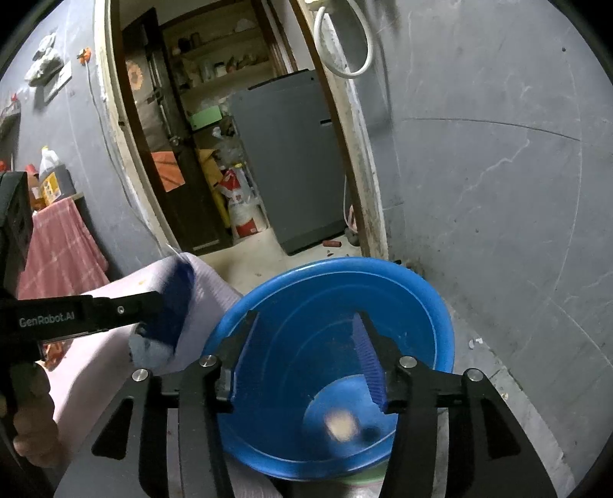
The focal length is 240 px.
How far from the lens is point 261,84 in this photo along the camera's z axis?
0.811 metres

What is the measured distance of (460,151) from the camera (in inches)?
15.86

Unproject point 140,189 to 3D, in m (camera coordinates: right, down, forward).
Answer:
(-0.519, -0.210, 0.594)

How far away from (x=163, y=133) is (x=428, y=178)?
1.490 metres

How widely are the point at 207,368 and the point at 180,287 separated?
202mm

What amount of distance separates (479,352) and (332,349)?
47.5 cm

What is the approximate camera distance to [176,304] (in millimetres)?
219

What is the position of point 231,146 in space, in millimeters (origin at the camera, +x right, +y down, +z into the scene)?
(-500, -753, 1449)

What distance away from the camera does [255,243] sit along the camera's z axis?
149.8 centimetres

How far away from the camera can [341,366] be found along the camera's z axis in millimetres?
391

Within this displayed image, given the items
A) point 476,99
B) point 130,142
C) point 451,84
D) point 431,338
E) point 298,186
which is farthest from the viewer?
point 298,186

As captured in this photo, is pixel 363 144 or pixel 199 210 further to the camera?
pixel 199 210

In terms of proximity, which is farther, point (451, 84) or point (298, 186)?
point (298, 186)

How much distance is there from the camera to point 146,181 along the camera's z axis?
0.616m

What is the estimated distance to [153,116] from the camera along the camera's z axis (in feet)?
3.583

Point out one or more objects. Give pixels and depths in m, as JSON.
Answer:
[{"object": "basin", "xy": [422, 307], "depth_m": 0.214}, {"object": "doorway", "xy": [230, 153], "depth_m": 1.496}]

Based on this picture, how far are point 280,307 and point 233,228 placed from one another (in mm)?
1402

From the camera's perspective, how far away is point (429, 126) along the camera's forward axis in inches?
18.45
